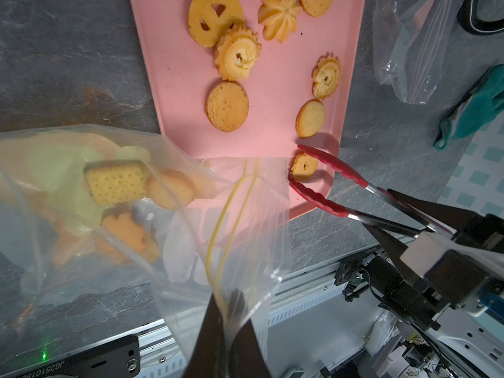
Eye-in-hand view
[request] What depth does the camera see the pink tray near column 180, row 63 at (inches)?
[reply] 7 inches.
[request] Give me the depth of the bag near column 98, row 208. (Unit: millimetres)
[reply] 178 millimetres.
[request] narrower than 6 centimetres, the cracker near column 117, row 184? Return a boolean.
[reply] True
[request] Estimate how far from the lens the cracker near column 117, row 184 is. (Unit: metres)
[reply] 0.17 metres.
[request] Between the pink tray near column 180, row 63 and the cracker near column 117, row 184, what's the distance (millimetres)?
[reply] 102 millimetres.
